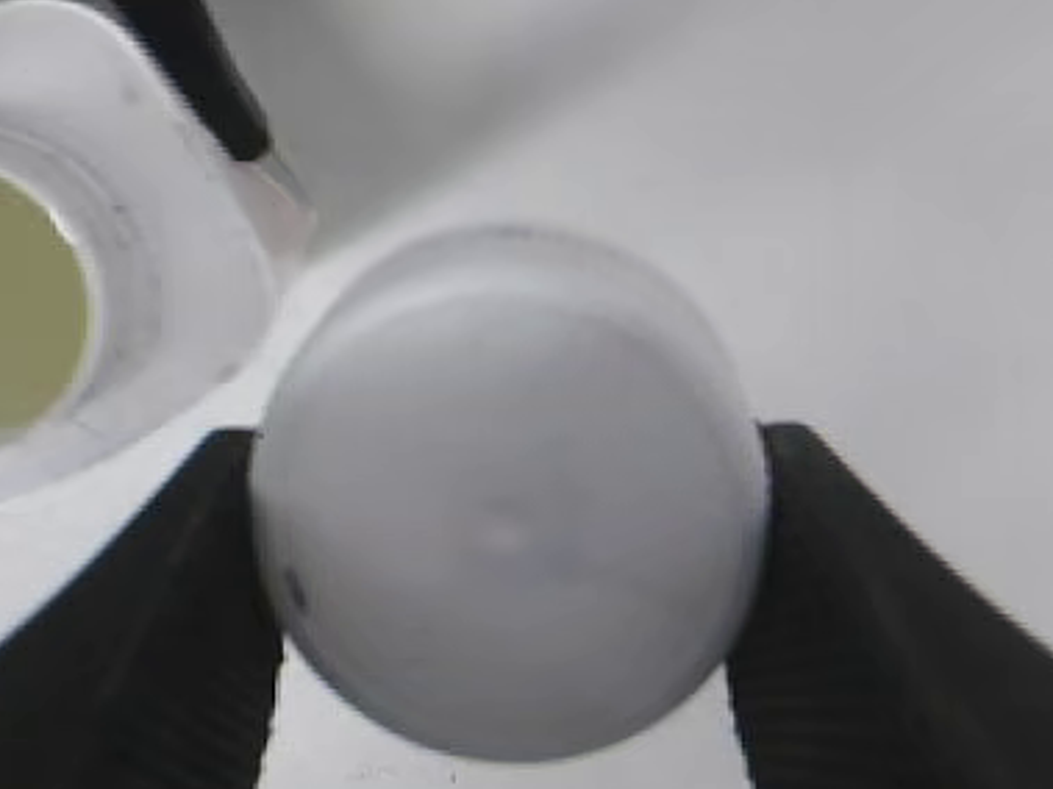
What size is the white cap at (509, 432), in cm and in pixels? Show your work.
Actual size ≈ 4.1 cm
Opposite edges: (509, 231), (509, 759)
Apparent size = 759 - 231 = 528 px
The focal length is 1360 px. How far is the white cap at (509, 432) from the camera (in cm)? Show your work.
Distance from the camera = focal length × actual size / apparent size = 1360 × 4.1 / 528 = 10.6 cm
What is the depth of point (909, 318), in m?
0.275
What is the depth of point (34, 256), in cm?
14.9
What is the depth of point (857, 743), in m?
0.084
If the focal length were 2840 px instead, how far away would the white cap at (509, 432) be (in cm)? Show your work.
Distance from the camera = focal length × actual size / apparent size = 2840 × 4.1 / 528 = 22.1 cm
